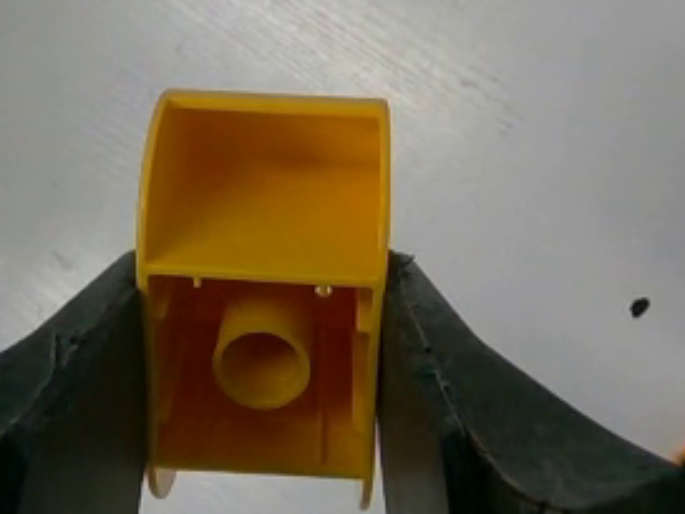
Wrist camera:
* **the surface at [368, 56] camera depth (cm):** 37.5
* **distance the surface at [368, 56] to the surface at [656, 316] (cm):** 14.1
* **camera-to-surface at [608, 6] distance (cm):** 35.9
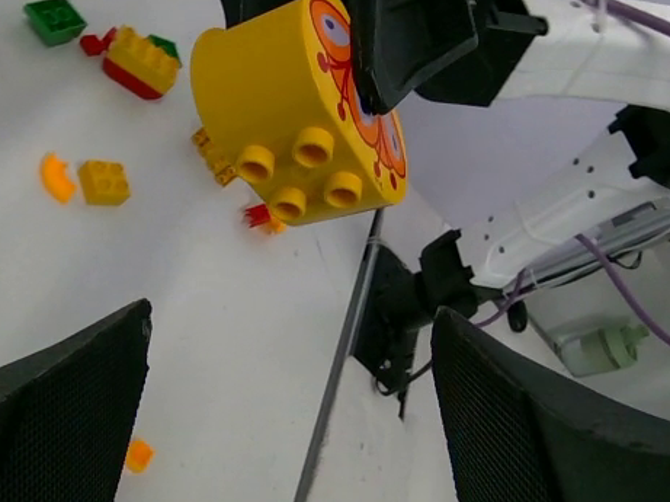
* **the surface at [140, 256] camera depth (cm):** 46.6
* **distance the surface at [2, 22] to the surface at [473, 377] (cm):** 51.4
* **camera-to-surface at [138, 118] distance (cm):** 53.4
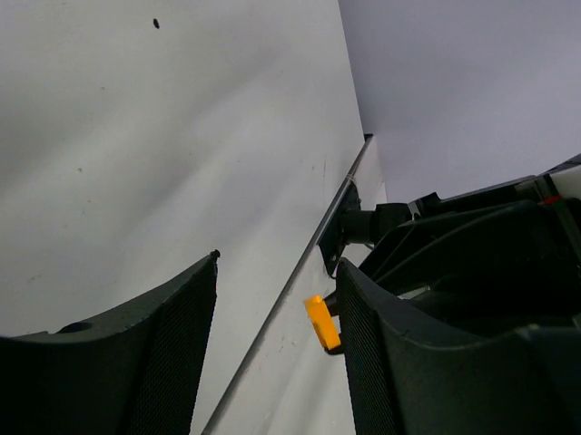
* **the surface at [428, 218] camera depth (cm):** 19.3
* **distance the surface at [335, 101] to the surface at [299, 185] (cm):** 21.1
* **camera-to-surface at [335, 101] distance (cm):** 64.8
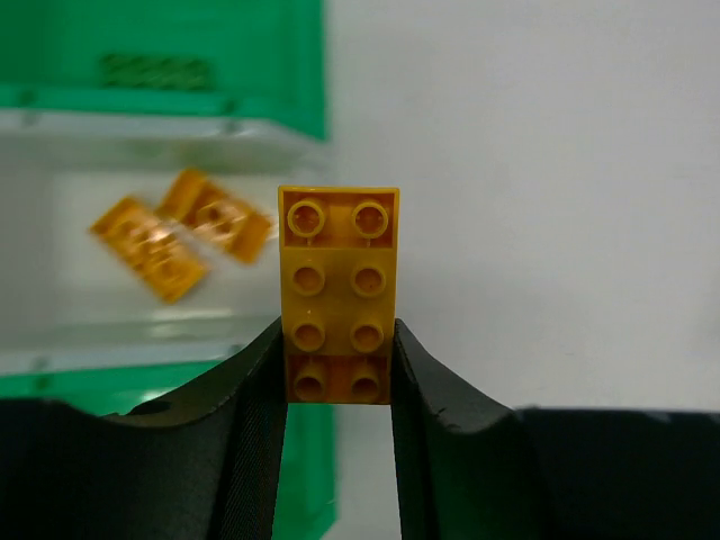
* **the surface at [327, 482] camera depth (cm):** 27.3
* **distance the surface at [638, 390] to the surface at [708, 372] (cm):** 7.3
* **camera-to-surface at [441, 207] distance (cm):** 32.3
